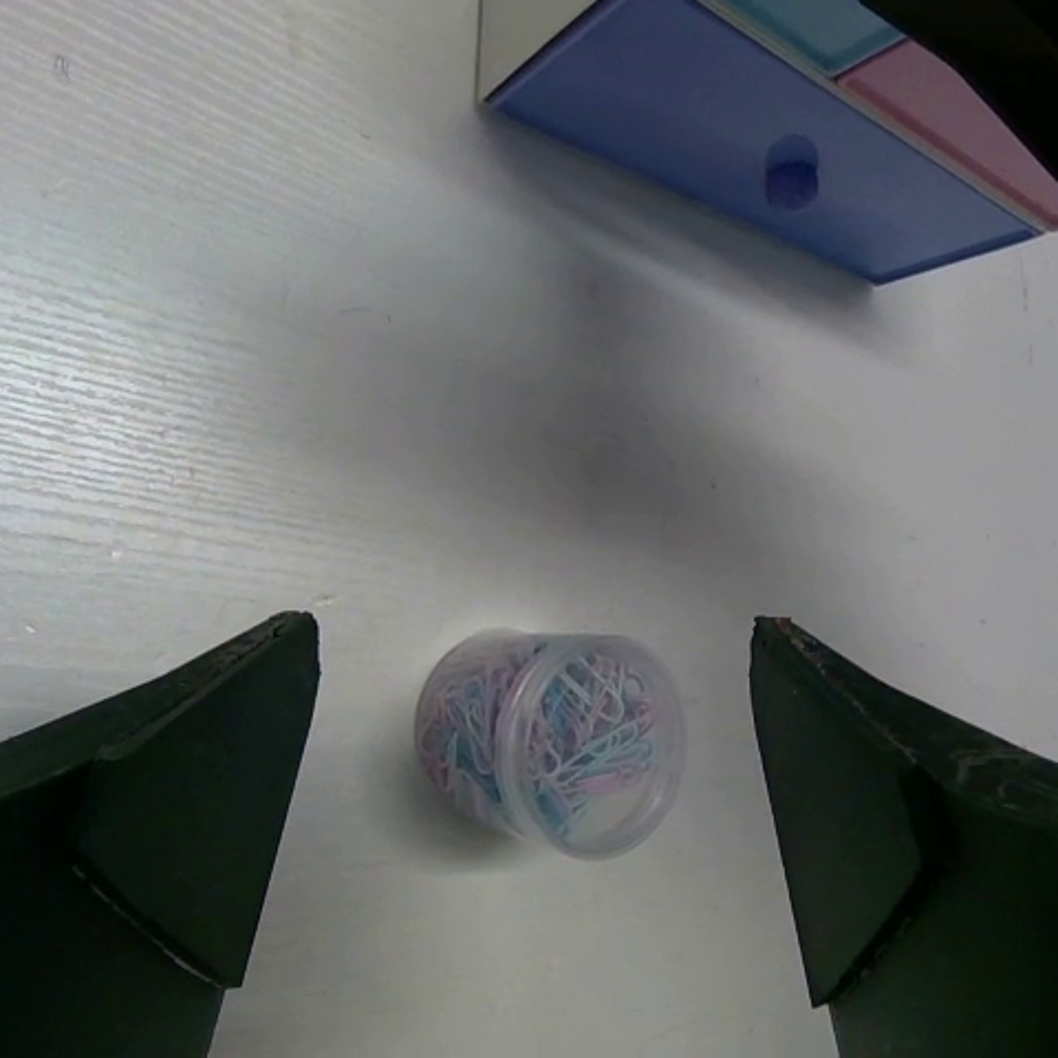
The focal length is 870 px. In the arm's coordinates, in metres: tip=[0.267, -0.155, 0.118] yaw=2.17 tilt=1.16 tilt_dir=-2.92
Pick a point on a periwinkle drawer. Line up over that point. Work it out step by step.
Periwinkle drawer: at (743, 128)
Where the gripper would land: (284, 640)
Gap right in the picture ≈ 0.128 m
Gap up in the picture ≈ 0.172 m
Picture right, in the arm's axes = (cos(yaw), sin(yaw)) = (cos(2.17), sin(2.17)) = (-0.564, 0.826)
Picture up, in the arm's axes = (-sin(yaw), cos(yaw)) = (-0.826, -0.564)
Move = gap right × picture right + gap up × picture up = 0.128 × (-0.564, 0.826) + 0.172 × (-0.826, -0.564) = (-0.214, 0.009) m
New position = tip + move = (0.267, -0.155) + (-0.214, 0.009) = (0.053, -0.146) m
Distance to move = √((-0.214)² + 0.009²) = 0.214 m
Lined up before the move (within 0.02 m)? 0.214 ≥ 0.02, so no
